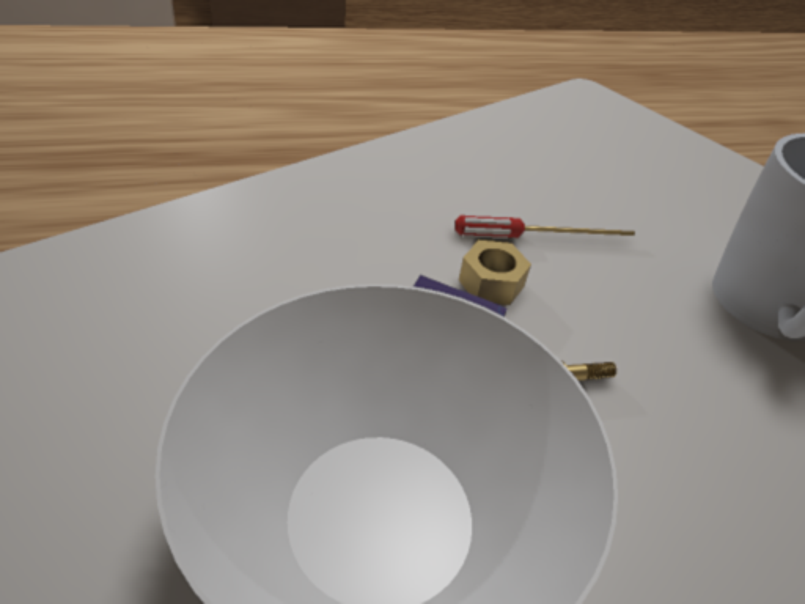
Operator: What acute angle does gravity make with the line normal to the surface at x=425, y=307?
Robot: Around 62 degrees
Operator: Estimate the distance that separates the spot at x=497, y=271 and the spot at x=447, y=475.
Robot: Around 14 centimetres
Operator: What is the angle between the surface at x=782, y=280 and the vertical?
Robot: Around 5 degrees
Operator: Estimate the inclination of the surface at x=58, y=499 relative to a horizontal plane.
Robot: Around 0 degrees
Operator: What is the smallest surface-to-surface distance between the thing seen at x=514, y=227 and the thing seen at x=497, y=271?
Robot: Around 2 centimetres
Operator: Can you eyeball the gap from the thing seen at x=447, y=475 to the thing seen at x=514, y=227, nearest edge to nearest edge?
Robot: Around 12 centimetres
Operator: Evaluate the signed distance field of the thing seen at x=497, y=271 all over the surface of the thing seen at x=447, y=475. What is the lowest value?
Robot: Around 8 centimetres
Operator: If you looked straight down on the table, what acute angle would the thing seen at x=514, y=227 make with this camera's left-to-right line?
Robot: Around 3 degrees
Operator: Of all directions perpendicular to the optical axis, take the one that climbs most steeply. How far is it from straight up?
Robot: Around 43 degrees
